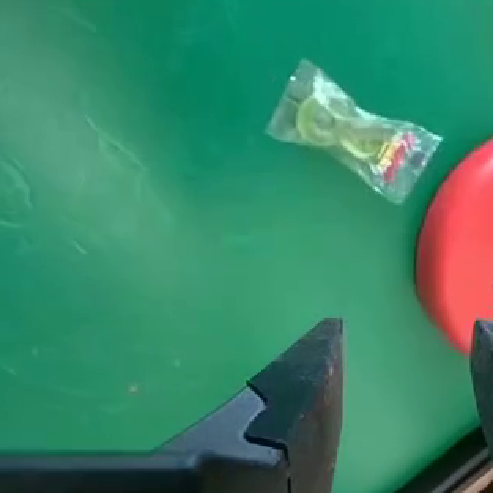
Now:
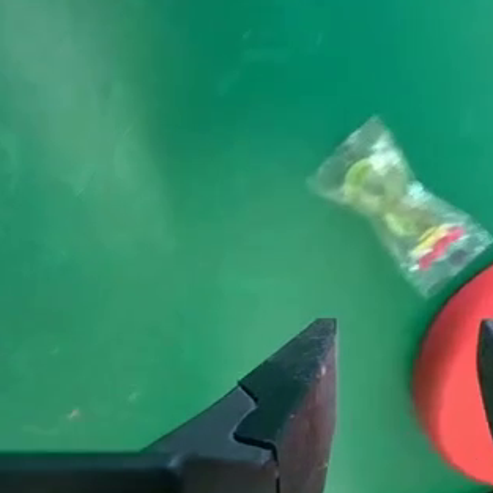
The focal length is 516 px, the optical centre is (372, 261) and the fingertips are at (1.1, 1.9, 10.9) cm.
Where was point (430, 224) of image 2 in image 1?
[382, 139]
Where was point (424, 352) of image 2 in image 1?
[421, 258]
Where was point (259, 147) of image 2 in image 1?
[216, 113]
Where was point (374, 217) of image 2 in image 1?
[332, 146]
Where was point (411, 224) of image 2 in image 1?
[367, 143]
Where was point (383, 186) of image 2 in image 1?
[331, 117]
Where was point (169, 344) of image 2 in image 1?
[195, 310]
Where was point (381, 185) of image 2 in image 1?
[330, 116]
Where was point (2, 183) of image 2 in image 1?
[16, 201]
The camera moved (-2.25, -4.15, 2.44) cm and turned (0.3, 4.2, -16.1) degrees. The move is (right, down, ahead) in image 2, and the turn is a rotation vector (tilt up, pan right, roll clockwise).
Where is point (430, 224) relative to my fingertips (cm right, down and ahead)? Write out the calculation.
Same point in image 1: (382, 139)
Lens distortion: small
Without the rotation = (382, 139) rotated by (-0.3, -4.2, 16.1) degrees = (378, 144)
Parallax in y = 144 − 224 = -80 px
Pixels from centre = 144 − 261 = -117 px
Depth = (focal length × move down − pixels from centre × move ahead) ÷ parallax = (516 × (-4.15) − (-117) × 2.44) ÷ (-80) = (-2141.4 − (-285.48)) ÷ (-80) = -1855.92 ÷ (-80) = 23.2 cm
Right of the camera = (x − centre x) × depth ÷ focal length = (430 − 372) × 23.2 ÷ 516 = 2.6 cm
Down from the camera = (y − centre y) × depth ÷ focal length = (224 − 261) × 23.2 ÷ 516 = -1.7 cm
From the fingertips = (right, down, depth) − fingertips = (2.6, -1.7, 23.2) − (1.1, 1.9, 10.9) = (1.5, -3.6, 12.3) cm
Would the fingertips close on that exact spot? no
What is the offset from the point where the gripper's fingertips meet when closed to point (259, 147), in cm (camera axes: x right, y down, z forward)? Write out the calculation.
Same point in image 1: (216, 113)
Lens distortion: small
Without the rotation = (216, 113) rotated by (-0.3, -4.2, 16.1) degrees = (223, 69)
Parallax in y = 69 − 147 = -78 px
Pixels from centre = 69 − 261 = -192 px
Depth = (focal length × move down − pixels from centre × move ahead) ÷ parallax = (516 × (-4.15) − (-192) × 2.44) ÷ (-78) = (-2141.4 − (-468.48)) ÷ (-78) = -1672.92 ÷ (-78) = 21.4 cm
Right of the camera = (x − centre x) × depth ÷ focal length = (259 − 372) × 21.4 ÷ 516 = -4.7 cm
Down from the camera = (y − centre y) × depth ÷ focal length = (147 − 261) × 21.4 ÷ 516 = -4.7 cm
From the fingertips = (right, down, depth) − fingertips = (-4.7, -4.7, 21.4) − (1.1, 1.9, 10.9) = (-5.8, -6.6, 10.5) cm
Would the fingertips close on that exact spot? no
